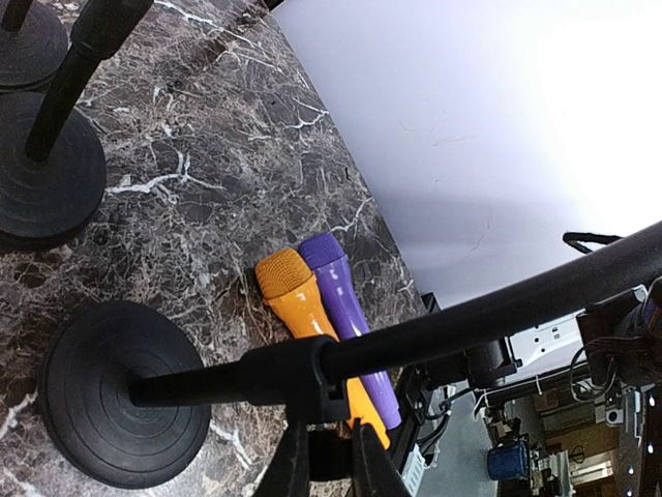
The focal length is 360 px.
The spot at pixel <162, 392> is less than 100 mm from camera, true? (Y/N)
N.
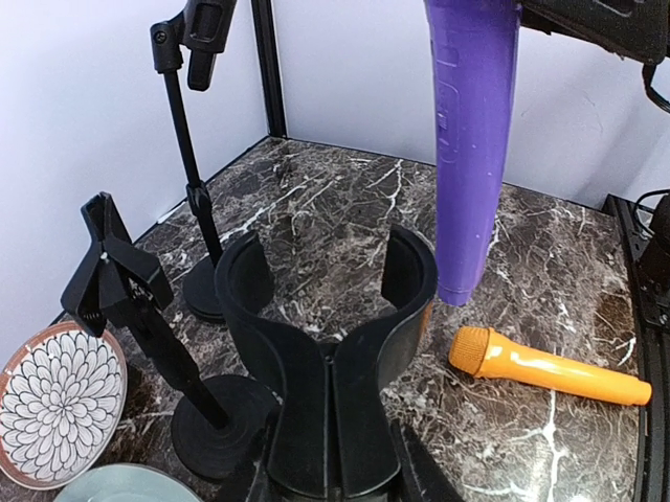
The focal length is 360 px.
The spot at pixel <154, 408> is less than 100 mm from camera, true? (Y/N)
N.
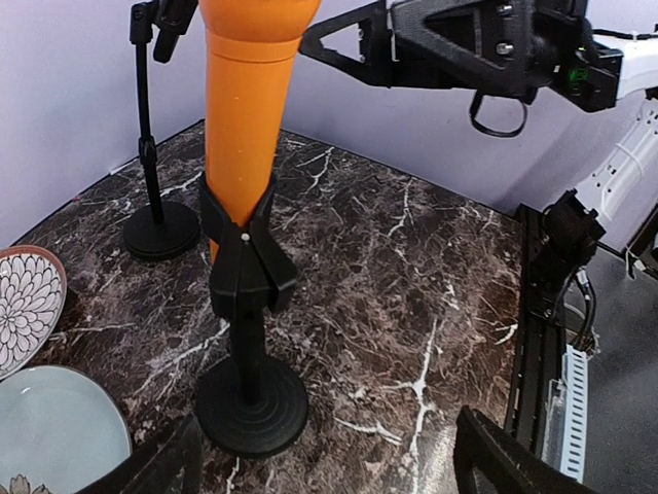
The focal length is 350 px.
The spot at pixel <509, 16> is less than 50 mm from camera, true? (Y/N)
N.
